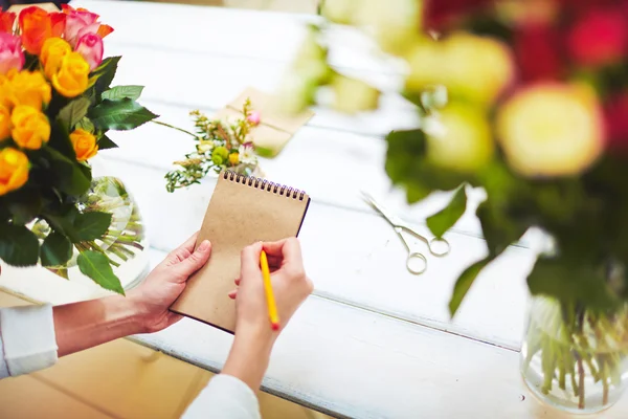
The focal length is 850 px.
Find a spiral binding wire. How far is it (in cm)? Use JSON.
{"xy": [265, 184], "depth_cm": 124.4}
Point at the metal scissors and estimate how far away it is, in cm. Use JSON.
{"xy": [412, 251], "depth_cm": 128.0}
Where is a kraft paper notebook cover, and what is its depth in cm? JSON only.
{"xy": [231, 234], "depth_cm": 123.6}
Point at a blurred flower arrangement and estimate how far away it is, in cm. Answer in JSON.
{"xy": [217, 149], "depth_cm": 134.3}
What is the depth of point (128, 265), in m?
1.284
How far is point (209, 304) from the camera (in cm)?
119.2
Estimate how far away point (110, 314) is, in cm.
120.7
